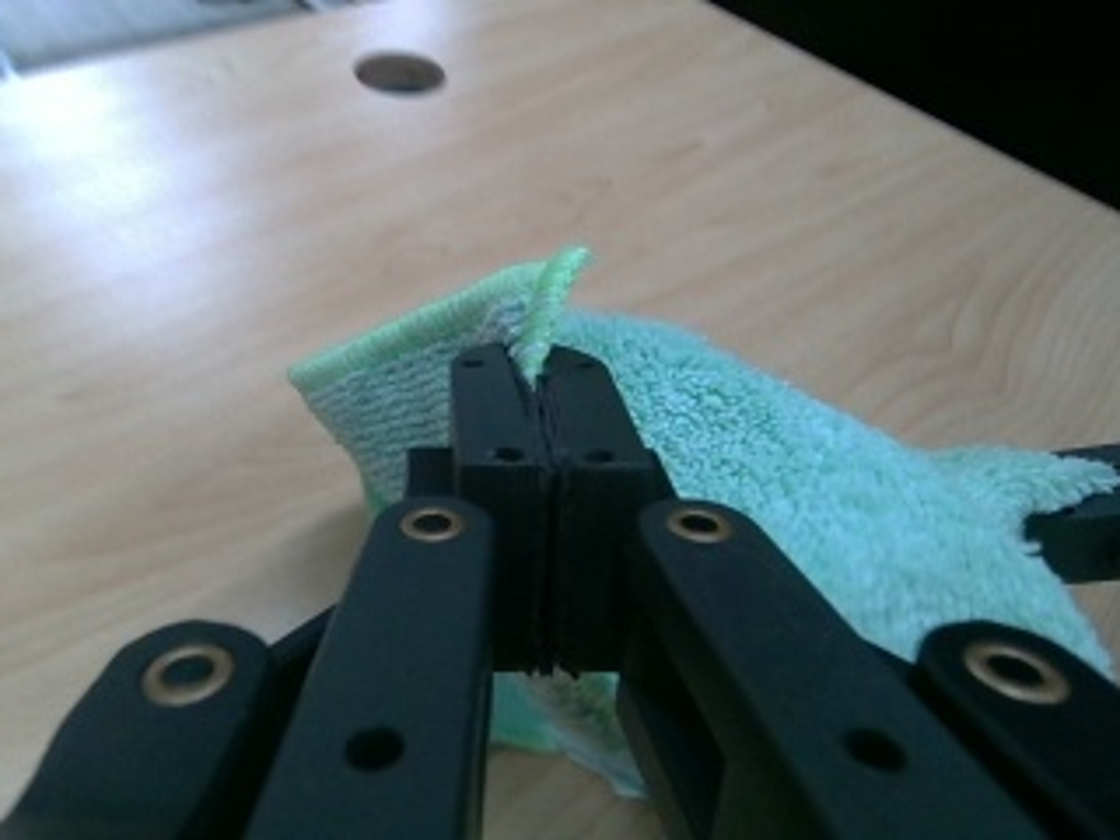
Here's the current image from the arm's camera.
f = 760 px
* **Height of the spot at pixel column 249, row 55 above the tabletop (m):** 0.000
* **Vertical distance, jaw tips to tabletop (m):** 0.107
